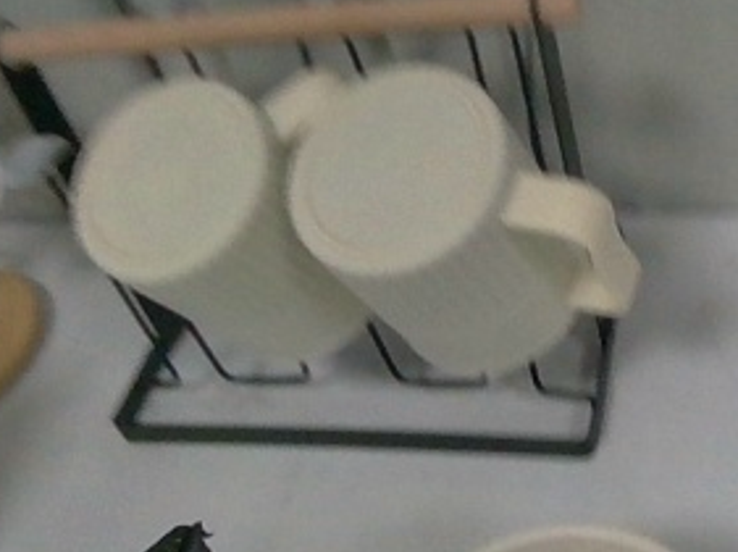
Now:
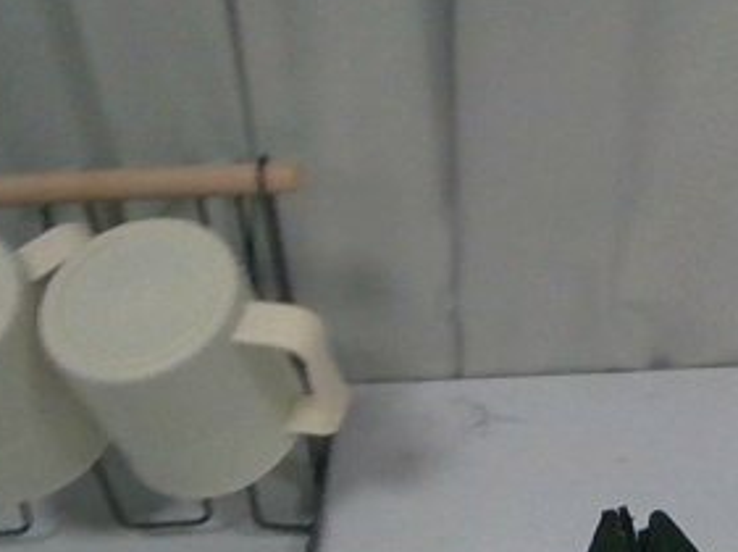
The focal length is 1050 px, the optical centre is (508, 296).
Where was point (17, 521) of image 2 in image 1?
[295, 368]
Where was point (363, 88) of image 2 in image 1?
out of view
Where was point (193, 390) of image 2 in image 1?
[456, 280]
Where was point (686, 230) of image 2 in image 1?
out of view
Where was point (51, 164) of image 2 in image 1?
out of view
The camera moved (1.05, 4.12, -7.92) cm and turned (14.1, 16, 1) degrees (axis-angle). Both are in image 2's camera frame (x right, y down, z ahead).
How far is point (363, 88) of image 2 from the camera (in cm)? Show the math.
Match in image 1: out of view, so can't triangulate
Estimated depth ≈ 48.6 cm
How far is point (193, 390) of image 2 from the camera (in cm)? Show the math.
Match in image 1: (456, 280)
Lens distortion: small
With the camera's turn undone = (456, 280) rotated by (-14.1, -16, -1) degrees = (144, 555)
Parallax in y = 555 − 390 = 165 px
Pixels from centre = 555 − 296 = 259 px
Depth = (focal length × move down − pixels from centre × move ahead) / parallax = (1050 × 4.12 − 259 × (-7.92)) / 165 = (4326 − (-2051.28)) / 165 = 6377.28 / 165 = 38.7 cm
